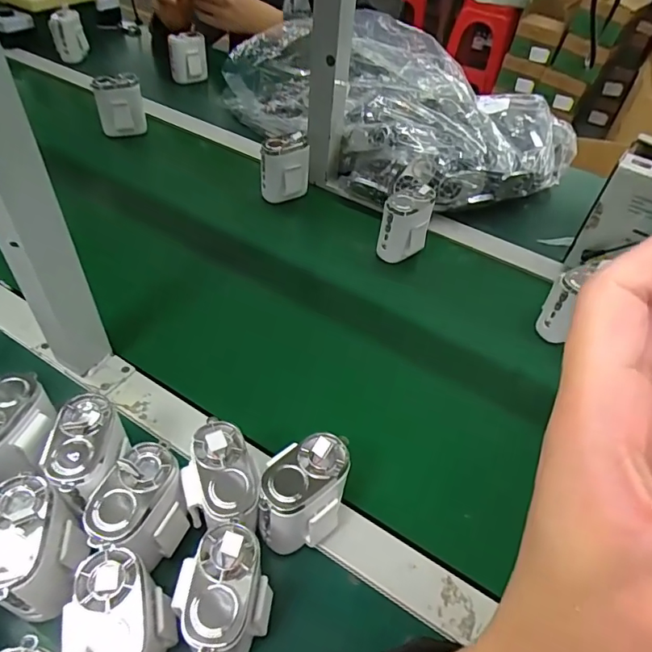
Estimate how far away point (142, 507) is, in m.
0.321
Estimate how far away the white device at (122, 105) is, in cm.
76.7
